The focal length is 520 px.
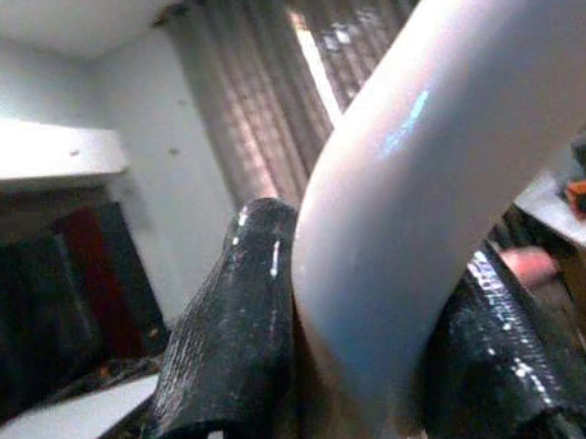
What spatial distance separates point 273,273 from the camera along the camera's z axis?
0.066 meters

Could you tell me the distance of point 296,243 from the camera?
0.223 feet

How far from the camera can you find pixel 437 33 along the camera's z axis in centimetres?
6.0

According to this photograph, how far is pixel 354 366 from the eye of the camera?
0.064 meters

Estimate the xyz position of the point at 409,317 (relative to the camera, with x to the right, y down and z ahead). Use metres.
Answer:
(0.014, 0.012, 0.062)

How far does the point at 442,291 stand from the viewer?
62 mm

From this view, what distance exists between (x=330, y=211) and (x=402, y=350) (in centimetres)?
1.9

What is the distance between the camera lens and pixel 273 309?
62 mm

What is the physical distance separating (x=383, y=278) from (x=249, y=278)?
1.6 centimetres

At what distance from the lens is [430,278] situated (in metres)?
0.061

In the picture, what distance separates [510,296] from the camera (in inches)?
2.41

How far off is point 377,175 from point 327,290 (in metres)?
0.015

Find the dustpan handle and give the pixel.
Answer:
[471,126]

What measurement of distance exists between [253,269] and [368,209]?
0.055ft

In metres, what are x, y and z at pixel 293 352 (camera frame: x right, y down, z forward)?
(0.000, 0.015, 0.061)
